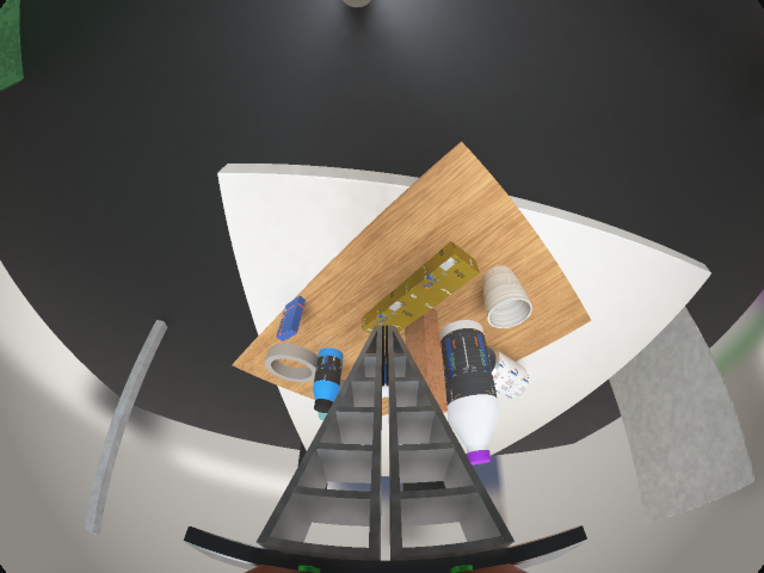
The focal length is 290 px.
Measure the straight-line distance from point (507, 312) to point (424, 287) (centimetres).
11.2 centimetres.
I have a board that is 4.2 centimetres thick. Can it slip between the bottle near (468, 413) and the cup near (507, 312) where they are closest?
Yep.
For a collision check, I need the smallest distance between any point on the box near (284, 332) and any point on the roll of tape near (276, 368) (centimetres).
9.7 centimetres.
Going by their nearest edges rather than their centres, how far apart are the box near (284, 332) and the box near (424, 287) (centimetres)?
8.3 centimetres.
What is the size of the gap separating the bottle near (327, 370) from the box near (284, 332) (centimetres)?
10.7 centimetres.
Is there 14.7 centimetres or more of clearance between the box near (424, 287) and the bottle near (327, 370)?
Nope.
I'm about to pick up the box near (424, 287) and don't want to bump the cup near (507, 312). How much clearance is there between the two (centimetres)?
2.1 centimetres.
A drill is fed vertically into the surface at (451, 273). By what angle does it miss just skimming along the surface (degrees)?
90°.
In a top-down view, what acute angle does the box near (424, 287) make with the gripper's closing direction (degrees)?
52°.
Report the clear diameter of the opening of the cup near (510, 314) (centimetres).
5.0 centimetres.
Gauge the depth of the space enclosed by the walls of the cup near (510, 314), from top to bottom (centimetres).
5.3 centimetres.
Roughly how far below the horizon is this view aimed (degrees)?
45°.
